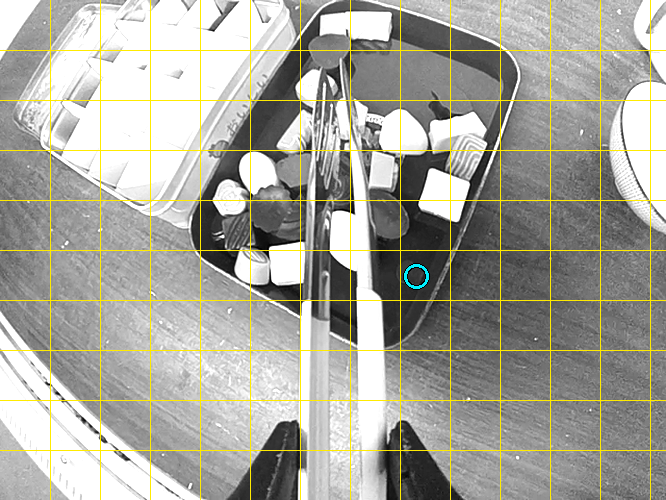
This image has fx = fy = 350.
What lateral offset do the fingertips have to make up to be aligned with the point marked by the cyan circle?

1.9 inches right

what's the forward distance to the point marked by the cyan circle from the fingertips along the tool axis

5.2 inches

